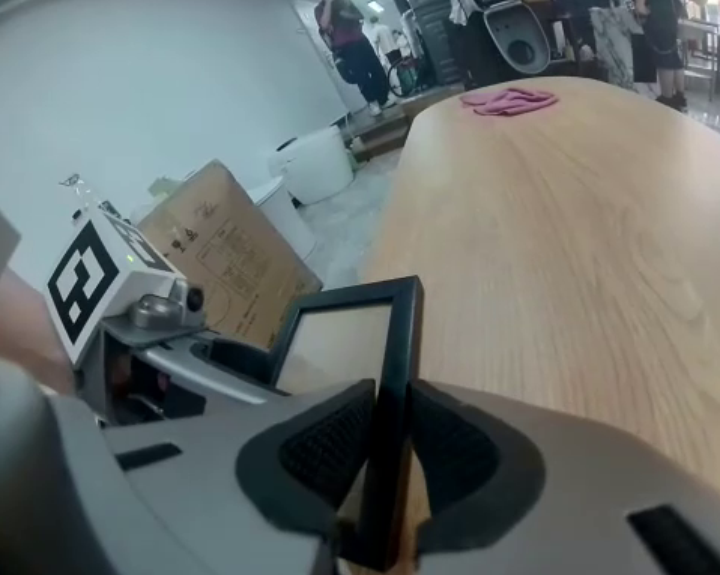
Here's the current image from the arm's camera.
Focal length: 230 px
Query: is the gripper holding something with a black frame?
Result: Yes, it is
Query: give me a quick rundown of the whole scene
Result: A gripper is holding a black rectangular frame at the edge of a long light-wood table, with a crumpled pink cloth at the far end. A cardboard box and some white containers sit on the left by a pale wall. A few people are standing in the background.
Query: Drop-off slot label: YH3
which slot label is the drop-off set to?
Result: The drop-off slot label is YH3.
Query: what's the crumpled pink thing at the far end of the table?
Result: A pink cloth
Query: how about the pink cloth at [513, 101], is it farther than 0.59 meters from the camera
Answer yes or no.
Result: no
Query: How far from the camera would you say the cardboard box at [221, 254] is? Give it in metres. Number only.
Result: 0.609
